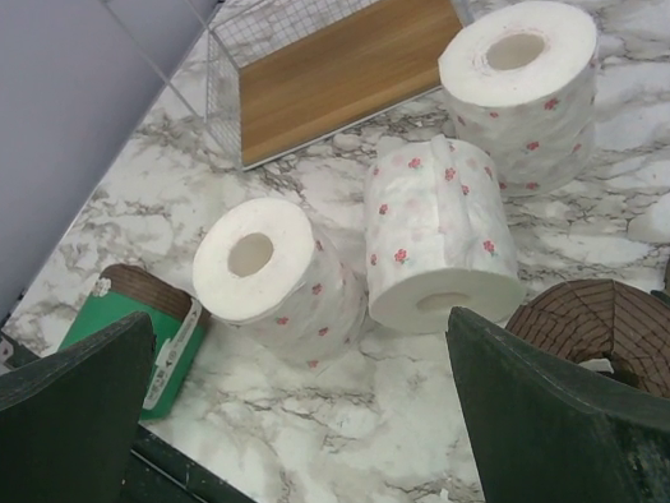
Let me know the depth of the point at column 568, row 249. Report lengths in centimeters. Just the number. 40.9
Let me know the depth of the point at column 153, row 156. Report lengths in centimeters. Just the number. 71.4
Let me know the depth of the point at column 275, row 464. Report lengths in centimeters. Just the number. 41.8
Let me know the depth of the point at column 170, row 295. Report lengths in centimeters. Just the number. 45.0
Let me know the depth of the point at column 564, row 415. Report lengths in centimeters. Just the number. 7.8
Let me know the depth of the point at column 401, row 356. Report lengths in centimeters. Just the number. 42.0
